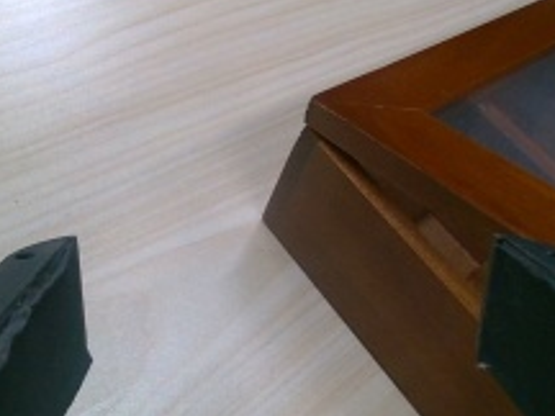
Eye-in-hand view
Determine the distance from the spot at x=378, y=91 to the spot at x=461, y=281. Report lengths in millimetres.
Roughly 65 mm

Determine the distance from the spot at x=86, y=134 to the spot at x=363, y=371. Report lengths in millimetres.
Roughly 133 mm

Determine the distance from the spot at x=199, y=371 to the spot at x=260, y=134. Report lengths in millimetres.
Roughly 105 mm

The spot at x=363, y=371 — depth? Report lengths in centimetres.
Roughly 18.8 cm

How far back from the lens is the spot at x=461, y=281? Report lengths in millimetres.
Roughly 154 mm

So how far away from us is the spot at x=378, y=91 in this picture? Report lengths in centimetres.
Roughly 18.0 cm

